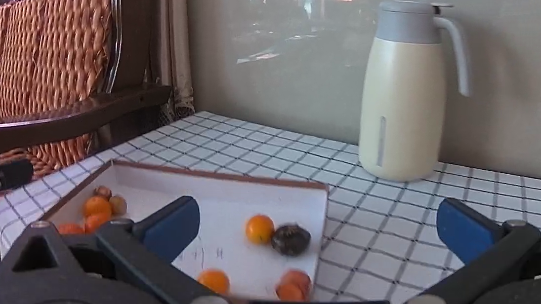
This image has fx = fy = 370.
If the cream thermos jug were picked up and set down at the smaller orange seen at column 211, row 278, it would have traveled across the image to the left.
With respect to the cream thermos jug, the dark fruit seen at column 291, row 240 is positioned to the left in the frame.
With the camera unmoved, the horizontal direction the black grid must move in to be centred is left.
